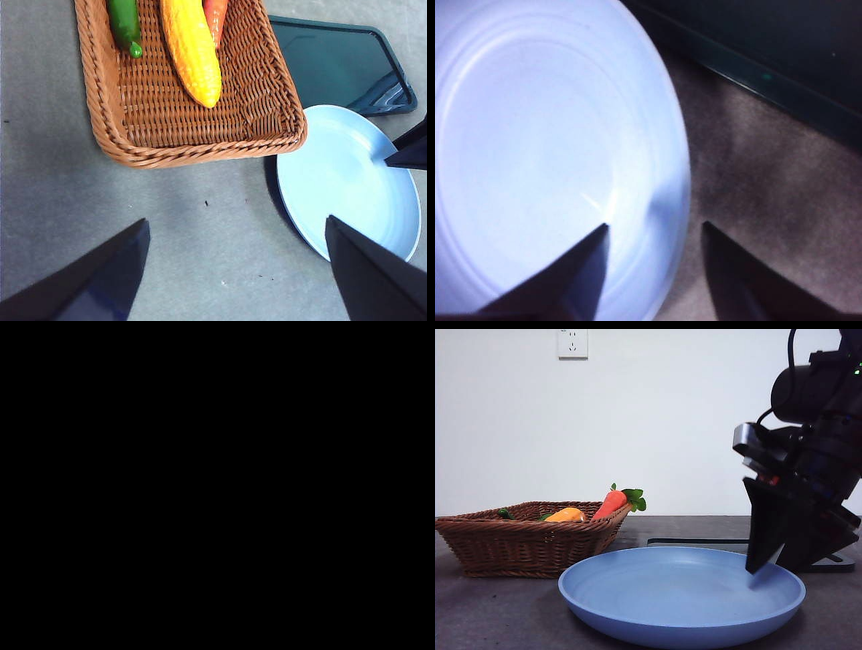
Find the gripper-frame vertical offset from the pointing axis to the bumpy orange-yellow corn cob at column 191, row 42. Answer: Up: 52mm
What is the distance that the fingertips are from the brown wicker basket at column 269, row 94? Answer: 245mm
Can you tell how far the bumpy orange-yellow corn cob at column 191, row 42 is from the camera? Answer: 323mm
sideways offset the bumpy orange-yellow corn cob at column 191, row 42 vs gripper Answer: Left: 47mm
